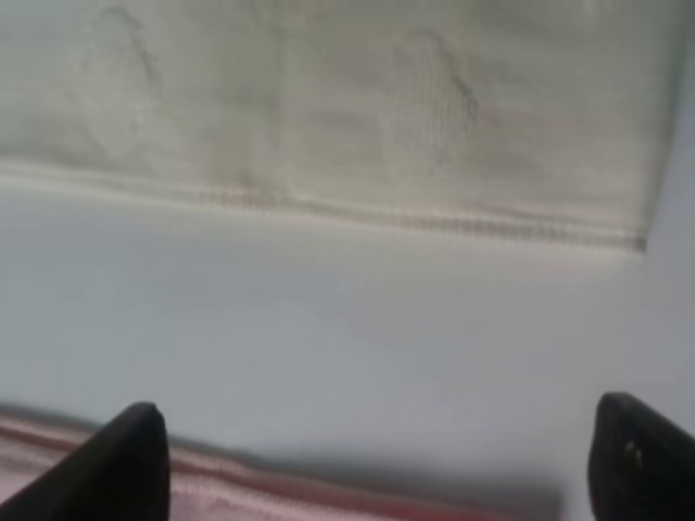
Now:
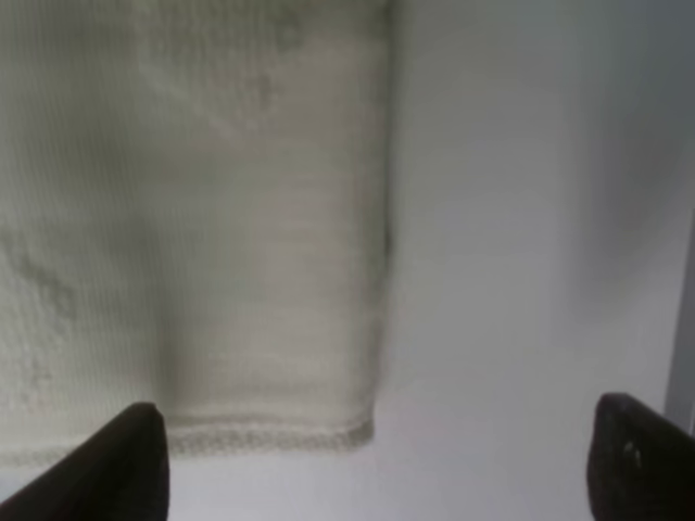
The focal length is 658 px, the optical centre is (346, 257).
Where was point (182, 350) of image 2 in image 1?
[516, 172]
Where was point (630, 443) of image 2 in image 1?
on the gripper
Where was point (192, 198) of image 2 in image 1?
[549, 60]
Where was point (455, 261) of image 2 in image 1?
out of view
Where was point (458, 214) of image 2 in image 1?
out of view
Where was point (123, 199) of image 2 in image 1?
[503, 56]
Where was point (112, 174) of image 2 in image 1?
[501, 37]
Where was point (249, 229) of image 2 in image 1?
[582, 86]
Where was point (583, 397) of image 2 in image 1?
out of view
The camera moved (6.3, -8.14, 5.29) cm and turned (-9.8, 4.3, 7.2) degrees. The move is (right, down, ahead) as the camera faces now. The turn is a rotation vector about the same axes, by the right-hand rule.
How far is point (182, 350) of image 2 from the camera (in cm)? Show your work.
Same point in image 1: (516, 172)
Lens distortion: small
Corrected for the turn = (516, 172) rotated by (9.8, -4.3, -7.2) degrees = (451, 38)
Shift in y = 38 - 350 = -312 px
Pixels from centre = 38 - 257 = -219 px
Depth = (focal length · move down - pixels from centre · move ahead) / shift = (658 · (-8.14) - (-219) · 5.29) / (-312) = (-5356.12 - (-1158.51)) / (-312) = -4197.61 / (-312) = 13.5 cm
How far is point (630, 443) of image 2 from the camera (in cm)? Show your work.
Same point in image 1: it moves with the camera, so can't triangulate
Depth by eye ≈ 9.4 cm
